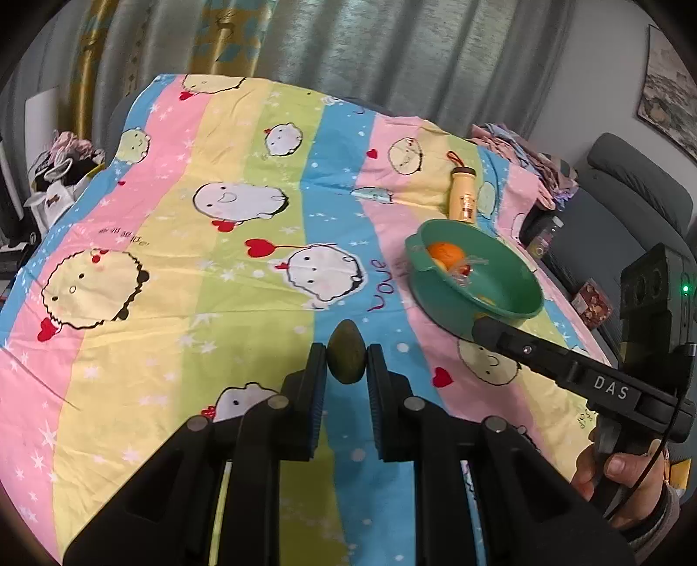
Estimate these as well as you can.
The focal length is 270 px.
Camera-to-spot at pixel [148, 139] range?
1) 372 millimeters 2) 605 millimeters
1) 372 millimeters

Range to the spot at pixel [499, 220]?
1) 732 millimeters 2) 442 millimeters
1) 732 millimeters

I need to know: is the spot at pixel [510, 413] over 100 millimeters from the camera?
1) Yes 2) No
1) Yes

In this picture, how far from the camera is the spot at pixel [418, 279]?
1) 655 millimeters 2) 2927 millimeters 3) 310 millimeters 4) 1384 millimeters
3) 310 millimeters

i need the depth for the spot at pixel [166, 183]
1) 189 millimeters 2) 381 millimeters
2) 381 millimeters

please estimate depth for the spot at pixel [136, 321]
1) 198 millimeters 2) 105 millimeters
1) 198 millimeters

what is distance between the spot at pixel [136, 321] and the spot at pixel [418, 279]
1) 196 millimeters 2) 122 millimeters 3) 314 millimeters
3) 314 millimeters

